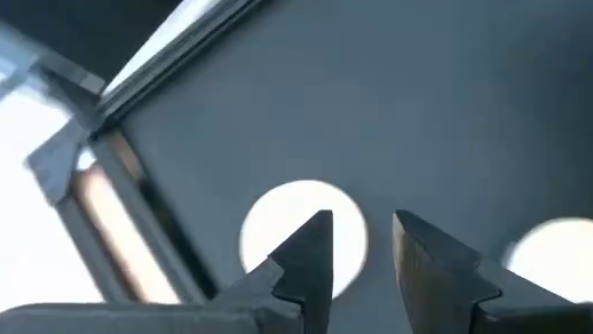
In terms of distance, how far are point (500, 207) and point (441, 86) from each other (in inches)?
4.33

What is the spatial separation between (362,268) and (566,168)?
17.5 centimetres

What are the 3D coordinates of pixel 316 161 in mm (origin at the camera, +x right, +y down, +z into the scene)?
(18, -4, 317)

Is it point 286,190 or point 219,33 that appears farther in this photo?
point 219,33

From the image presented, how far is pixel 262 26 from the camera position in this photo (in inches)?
14.06

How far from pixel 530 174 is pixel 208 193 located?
0.871 ft

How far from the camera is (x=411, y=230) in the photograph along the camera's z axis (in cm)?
8.7

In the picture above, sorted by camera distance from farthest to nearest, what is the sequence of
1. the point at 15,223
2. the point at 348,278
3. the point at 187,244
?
the point at 15,223 → the point at 187,244 → the point at 348,278

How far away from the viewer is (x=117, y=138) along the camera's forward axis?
359 millimetres

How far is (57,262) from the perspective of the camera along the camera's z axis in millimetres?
350

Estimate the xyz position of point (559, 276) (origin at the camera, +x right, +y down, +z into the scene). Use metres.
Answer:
(0.167, 0.070, 0.221)

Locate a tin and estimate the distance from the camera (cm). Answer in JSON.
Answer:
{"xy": [279, 219], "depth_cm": 27.3}

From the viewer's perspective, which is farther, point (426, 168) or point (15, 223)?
point (15, 223)

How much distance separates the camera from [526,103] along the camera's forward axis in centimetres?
28.4

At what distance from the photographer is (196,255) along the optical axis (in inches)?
12.79

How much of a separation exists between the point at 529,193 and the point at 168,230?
0.295 metres

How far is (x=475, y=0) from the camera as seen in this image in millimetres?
311

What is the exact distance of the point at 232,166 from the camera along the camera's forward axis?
1.095ft
